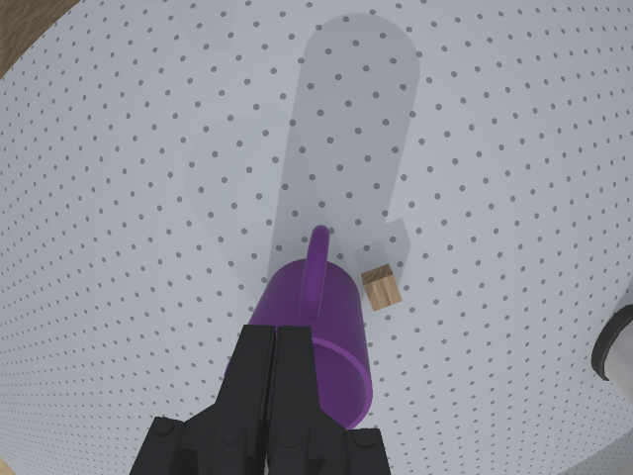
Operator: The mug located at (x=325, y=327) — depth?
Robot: 14.5 cm
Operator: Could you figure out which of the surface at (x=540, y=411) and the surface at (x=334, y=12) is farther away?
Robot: the surface at (x=540, y=411)
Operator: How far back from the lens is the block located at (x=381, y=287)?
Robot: 21.3 cm
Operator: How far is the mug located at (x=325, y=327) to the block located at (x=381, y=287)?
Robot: 7.9 cm
